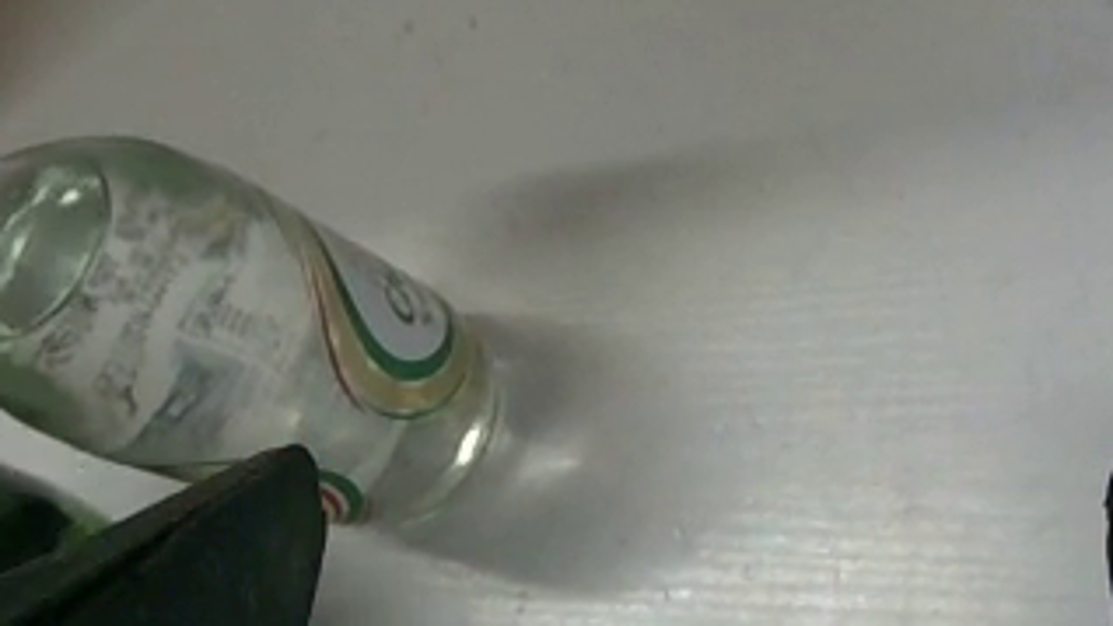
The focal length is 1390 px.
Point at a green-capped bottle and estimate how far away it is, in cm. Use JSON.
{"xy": [134, 299], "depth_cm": 25.7}
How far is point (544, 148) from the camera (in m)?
0.38
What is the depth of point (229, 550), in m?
0.13
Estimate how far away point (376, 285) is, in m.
0.31
